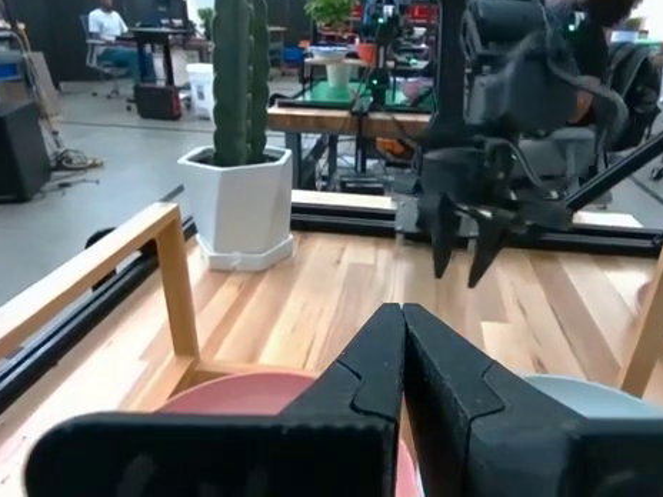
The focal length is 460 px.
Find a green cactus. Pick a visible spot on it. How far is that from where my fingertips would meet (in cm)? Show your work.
Where the fingertips would meet: pixel (406, 324), depth: about 11.0 cm
Green cactus: pixel (240, 17), depth: about 51.0 cm
Forward = object depth - fingertip depth = 51.0 - 11.0 = 40.0 cm
Right of the fingertips: about -14.6 cm
Down from the fingertips: about -26.9 cm
Straight-line distance = sqrt(forward^2 + right^2 + down^2) = sqrt(40.0^2 + (-14.6)^2 + (-26.9)^2) = 50.4 cm
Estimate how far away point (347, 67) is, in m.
1.895
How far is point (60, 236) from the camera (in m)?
2.370
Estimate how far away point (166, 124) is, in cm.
465.2
